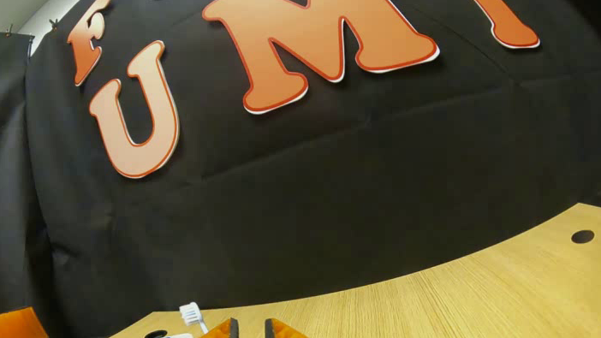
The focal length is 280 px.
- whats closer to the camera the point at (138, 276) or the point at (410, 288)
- The nearer one is the point at (410, 288).
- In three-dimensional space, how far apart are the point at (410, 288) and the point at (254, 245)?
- Somewhere around 31.6 centimeters.
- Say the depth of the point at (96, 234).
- The depth is 58.8 centimeters.
